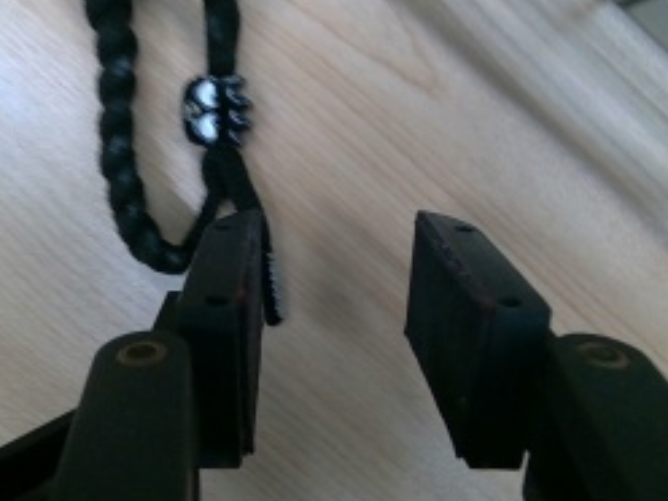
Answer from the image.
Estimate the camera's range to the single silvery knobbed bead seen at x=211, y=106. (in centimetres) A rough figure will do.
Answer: That's 11 centimetres.
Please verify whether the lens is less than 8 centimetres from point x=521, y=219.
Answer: Nope.
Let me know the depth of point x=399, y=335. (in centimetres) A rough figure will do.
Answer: Estimated at 13 centimetres.
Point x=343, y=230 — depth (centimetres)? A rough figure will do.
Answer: It's roughly 13 centimetres from the lens.
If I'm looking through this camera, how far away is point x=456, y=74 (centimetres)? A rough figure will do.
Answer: 12 centimetres, roughly.
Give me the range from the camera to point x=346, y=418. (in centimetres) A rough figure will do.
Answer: Somewhere near 14 centimetres.
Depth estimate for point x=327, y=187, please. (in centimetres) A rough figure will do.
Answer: 13 centimetres, roughly.
